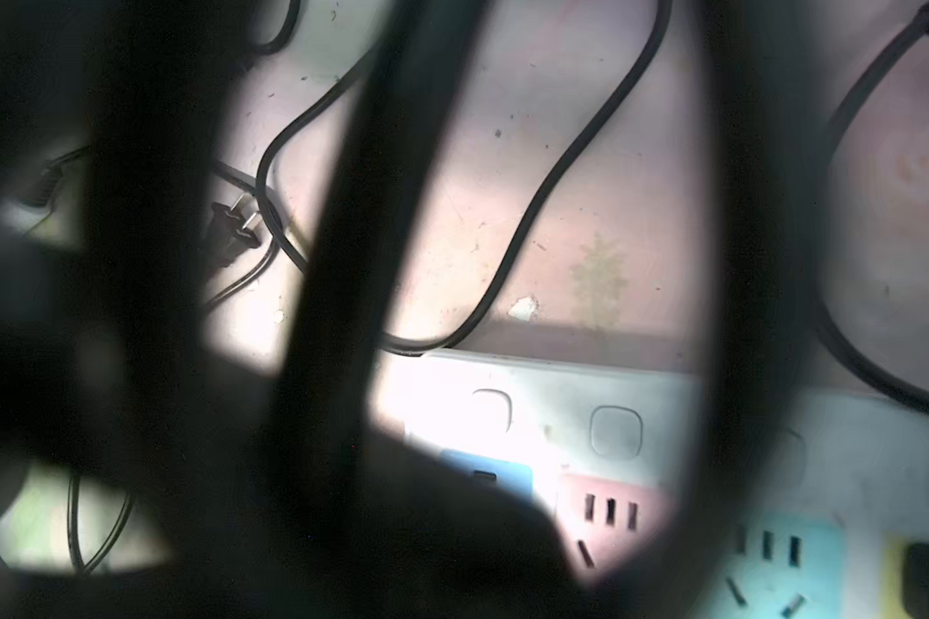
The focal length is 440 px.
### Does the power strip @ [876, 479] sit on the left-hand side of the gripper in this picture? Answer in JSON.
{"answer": false}

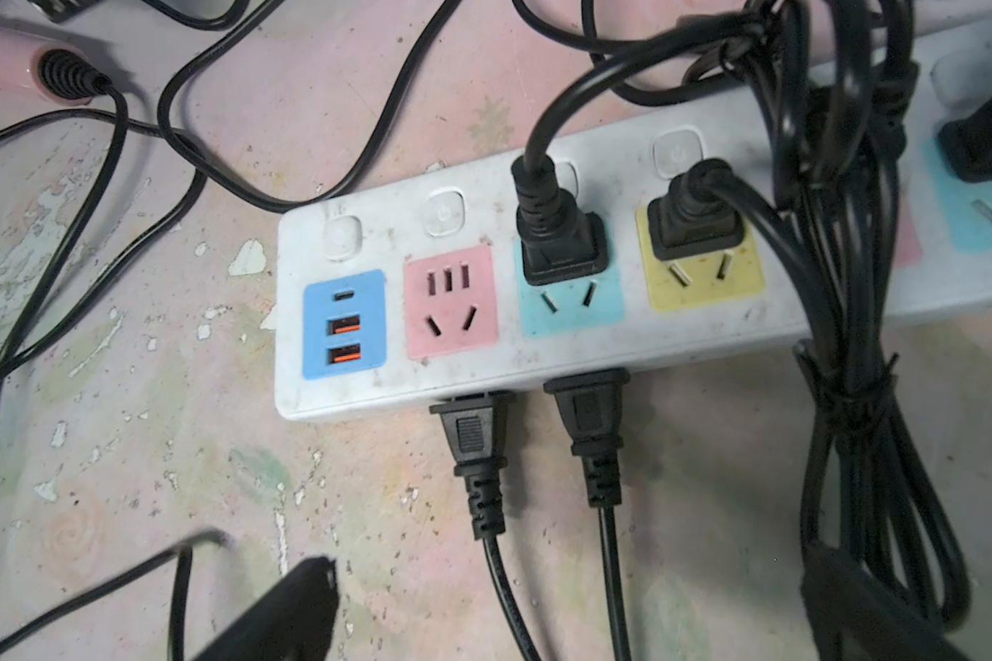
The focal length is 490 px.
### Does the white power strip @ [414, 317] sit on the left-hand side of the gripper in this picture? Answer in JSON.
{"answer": true}

